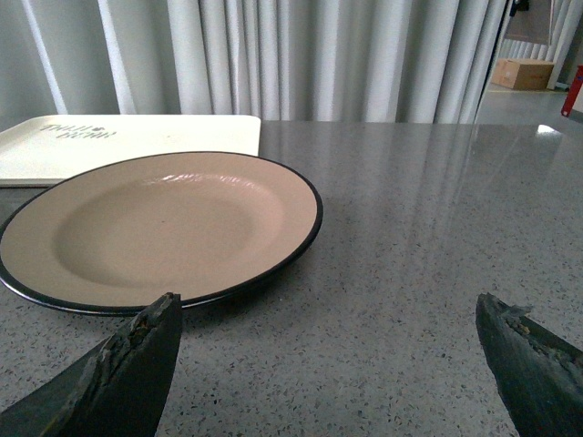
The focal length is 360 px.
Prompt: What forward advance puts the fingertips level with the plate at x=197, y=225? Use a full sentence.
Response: The fingertips would draw even with the plate at x=197, y=225 after a forward move of 19.3cm.

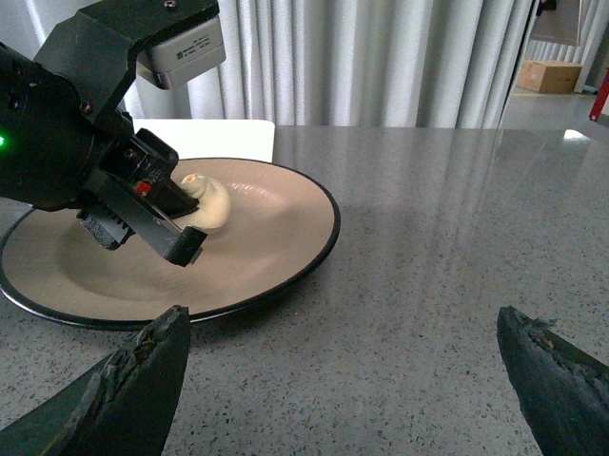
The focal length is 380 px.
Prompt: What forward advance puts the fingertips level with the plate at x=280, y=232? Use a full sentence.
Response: The fingertips would draw even with the plate at x=280, y=232 after a forward move of 18.5cm.

